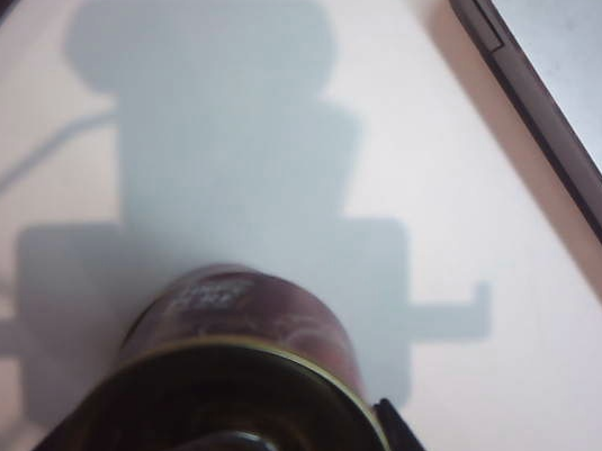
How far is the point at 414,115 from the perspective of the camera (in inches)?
6.86

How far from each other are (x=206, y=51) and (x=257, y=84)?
0.77 inches

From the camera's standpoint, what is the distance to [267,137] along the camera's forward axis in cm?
17.0

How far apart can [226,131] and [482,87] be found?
8.8cm

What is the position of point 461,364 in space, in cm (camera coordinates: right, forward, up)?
(5.6, 18.0, -4.8)

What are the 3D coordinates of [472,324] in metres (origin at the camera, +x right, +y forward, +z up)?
(0.059, 0.179, -0.034)

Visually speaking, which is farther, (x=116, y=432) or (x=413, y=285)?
(x=413, y=285)

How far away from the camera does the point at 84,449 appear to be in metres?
0.08

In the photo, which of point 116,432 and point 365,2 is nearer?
point 116,432

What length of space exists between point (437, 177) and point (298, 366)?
116 mm

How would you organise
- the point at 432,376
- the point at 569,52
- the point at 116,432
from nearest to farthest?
the point at 116,432
the point at 569,52
the point at 432,376

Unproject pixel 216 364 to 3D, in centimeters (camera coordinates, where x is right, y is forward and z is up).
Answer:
(-1.3, 7.6, -2.1)

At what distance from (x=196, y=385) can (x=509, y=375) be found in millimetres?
140

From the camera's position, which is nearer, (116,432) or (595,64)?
(116,432)

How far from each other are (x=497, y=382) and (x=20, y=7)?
0.662 ft

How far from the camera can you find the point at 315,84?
171 mm

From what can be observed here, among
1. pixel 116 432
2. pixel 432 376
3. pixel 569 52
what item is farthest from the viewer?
pixel 432 376

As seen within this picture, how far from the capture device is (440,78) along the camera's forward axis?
0.573 feet

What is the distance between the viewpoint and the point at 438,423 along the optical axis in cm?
18.0

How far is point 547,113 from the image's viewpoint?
0.530ft

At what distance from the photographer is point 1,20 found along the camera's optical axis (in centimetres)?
16.0

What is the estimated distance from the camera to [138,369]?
76 millimetres
